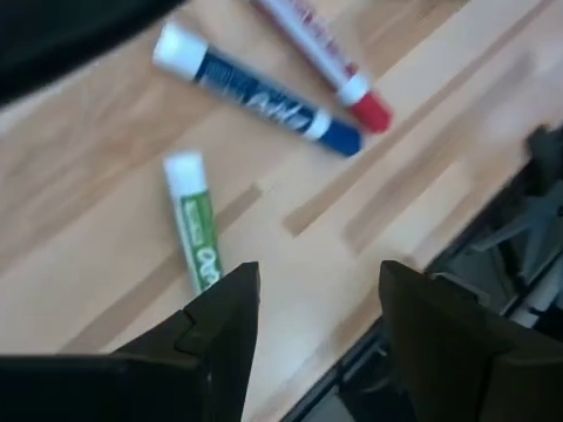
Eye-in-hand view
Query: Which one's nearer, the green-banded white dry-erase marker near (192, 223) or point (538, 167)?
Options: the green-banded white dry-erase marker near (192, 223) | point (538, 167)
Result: the green-banded white dry-erase marker near (192, 223)
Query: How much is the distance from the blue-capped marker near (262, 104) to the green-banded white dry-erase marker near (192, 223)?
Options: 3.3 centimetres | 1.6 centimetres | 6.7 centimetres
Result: 6.7 centimetres
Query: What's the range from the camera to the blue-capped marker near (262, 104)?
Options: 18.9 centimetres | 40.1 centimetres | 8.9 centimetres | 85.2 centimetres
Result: 18.9 centimetres
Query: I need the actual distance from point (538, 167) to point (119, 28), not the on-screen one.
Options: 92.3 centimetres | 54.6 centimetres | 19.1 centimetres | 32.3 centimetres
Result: 32.3 centimetres
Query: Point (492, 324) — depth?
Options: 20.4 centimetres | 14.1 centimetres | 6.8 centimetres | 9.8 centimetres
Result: 6.8 centimetres
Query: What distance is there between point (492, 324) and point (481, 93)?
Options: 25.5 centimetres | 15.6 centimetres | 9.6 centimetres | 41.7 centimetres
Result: 25.5 centimetres
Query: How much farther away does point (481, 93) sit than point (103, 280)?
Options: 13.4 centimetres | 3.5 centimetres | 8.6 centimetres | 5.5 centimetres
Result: 8.6 centimetres
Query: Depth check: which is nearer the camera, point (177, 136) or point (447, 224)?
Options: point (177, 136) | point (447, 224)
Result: point (177, 136)
